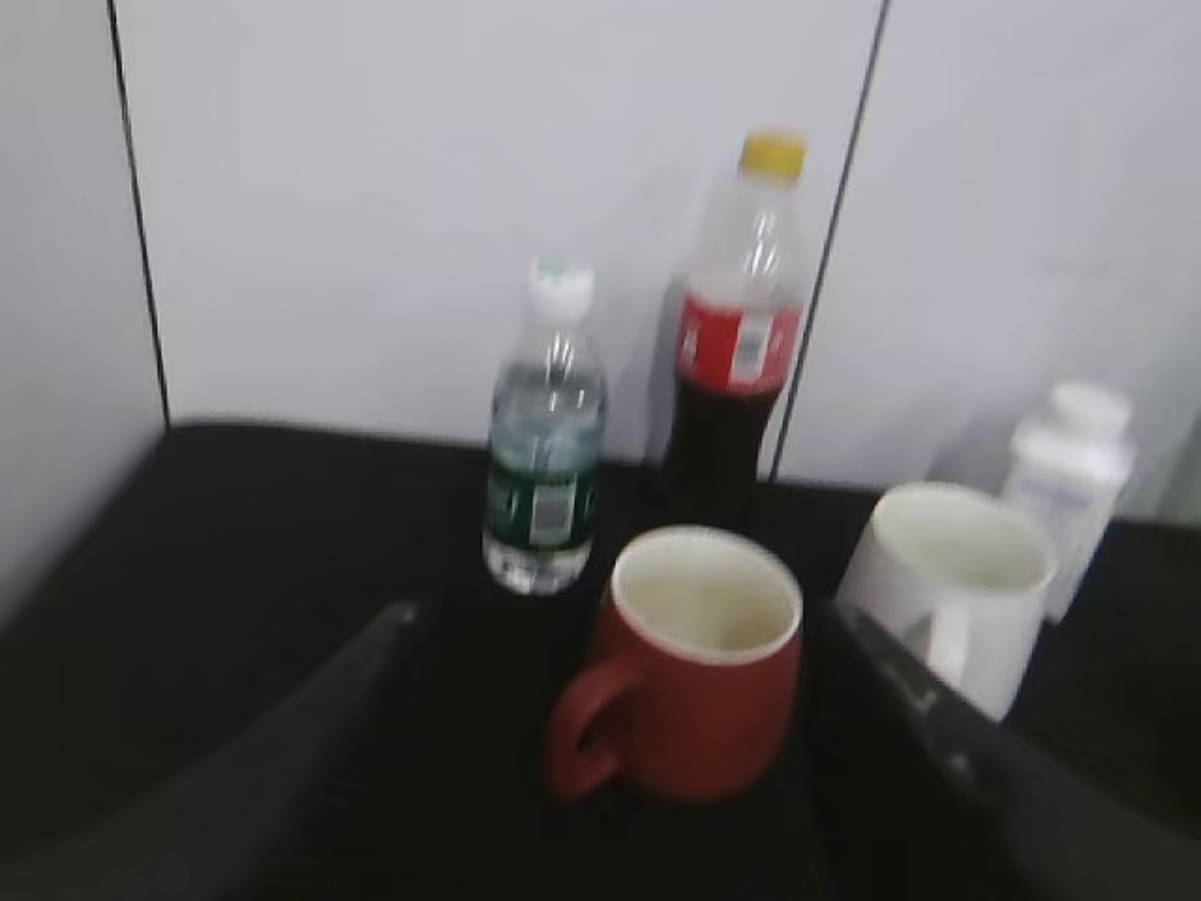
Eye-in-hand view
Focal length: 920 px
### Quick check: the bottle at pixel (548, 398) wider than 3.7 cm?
Yes.

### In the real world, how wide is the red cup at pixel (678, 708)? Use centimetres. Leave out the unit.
8.7

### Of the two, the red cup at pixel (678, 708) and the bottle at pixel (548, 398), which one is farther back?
bottle

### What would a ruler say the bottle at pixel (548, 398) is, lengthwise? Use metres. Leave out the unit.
0.170

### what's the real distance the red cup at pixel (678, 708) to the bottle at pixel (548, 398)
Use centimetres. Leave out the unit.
15.7

